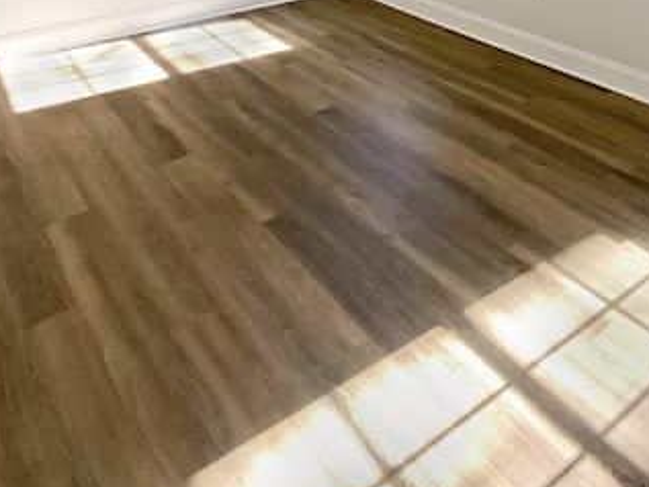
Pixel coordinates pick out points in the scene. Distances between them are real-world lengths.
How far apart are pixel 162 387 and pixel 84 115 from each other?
2330 mm

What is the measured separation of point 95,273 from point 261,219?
635mm

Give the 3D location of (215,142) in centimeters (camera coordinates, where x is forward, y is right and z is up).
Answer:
(377, -52, 49)

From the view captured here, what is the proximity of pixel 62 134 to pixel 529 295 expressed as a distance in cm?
252

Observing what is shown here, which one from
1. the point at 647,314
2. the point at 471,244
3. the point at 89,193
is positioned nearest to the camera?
the point at 647,314

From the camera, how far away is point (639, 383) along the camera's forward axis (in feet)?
7.04

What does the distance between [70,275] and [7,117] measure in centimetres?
178

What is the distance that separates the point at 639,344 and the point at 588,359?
0.18 metres

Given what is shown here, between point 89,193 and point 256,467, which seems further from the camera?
point 89,193

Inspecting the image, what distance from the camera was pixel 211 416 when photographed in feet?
7.07

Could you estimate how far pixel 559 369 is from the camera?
2226 millimetres

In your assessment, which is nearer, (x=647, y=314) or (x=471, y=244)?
(x=647, y=314)

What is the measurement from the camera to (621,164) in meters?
3.35

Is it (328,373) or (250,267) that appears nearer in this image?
(328,373)

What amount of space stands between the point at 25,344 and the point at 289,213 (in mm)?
1068

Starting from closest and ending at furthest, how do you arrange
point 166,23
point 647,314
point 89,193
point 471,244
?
1. point 647,314
2. point 471,244
3. point 89,193
4. point 166,23

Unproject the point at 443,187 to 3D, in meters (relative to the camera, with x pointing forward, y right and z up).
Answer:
(3.25, 0.50, 0.24)

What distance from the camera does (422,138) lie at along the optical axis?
12.2ft

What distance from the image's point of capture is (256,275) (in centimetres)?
274

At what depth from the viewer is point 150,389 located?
2.26 metres

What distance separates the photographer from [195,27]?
18.3 ft

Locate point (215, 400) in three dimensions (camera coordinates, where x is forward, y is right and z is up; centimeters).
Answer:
(221, -29, -41)

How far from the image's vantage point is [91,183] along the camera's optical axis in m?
3.45
